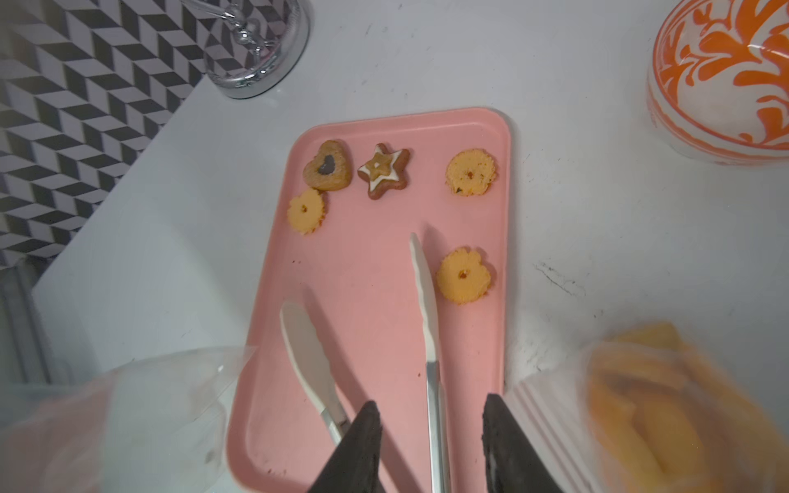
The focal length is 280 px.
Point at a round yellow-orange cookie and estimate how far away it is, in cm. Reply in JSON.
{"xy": [461, 276], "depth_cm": 21.4}
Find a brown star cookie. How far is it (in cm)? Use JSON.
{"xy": [382, 171], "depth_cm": 24.9}
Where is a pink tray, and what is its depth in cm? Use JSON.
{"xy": [341, 269], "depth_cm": 24.8}
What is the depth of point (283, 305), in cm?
25.1
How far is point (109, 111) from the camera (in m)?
0.368
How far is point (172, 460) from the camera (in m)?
0.241
